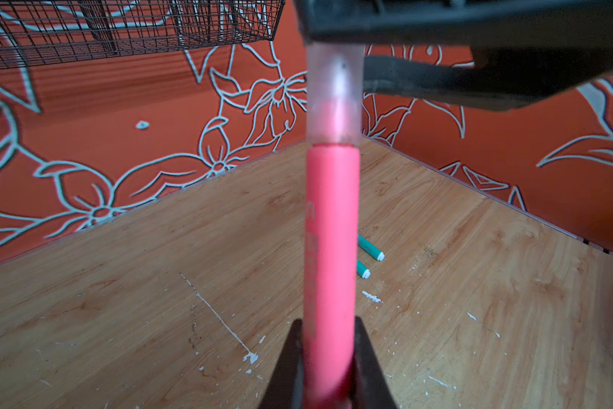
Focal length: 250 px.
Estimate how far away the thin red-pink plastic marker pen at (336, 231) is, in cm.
6.7
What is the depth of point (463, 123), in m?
0.622
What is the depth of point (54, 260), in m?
0.392
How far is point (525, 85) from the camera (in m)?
0.088
